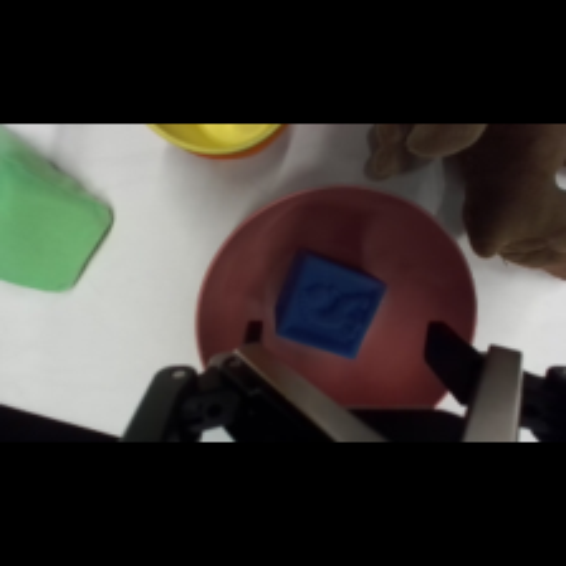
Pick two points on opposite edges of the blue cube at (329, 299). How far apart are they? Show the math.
Real size ≈ 6.3 cm
Edge pixels: (312, 346), (343, 263)
Size in pixels = √((343 - 312)² + (346 - 263)²) = 89 px
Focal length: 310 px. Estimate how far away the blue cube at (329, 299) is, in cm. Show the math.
Depth = focal length × real size / size in pixels = 310 × 6.3 / 89 = 21.9 cm
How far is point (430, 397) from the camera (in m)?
0.213
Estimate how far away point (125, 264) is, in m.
0.238
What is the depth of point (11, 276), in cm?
20.6
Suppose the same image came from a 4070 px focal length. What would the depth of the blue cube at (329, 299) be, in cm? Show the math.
Depth = focal length × real size / size in pixels = 4070 × 6.3 / 89 = 288.1 cm
